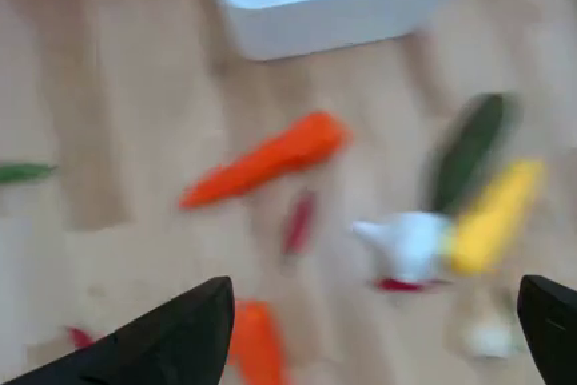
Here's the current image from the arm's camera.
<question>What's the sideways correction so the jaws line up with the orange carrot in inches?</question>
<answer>2.7 inches to the left</answer>
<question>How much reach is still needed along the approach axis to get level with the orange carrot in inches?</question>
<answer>About 9.6 inches</answer>
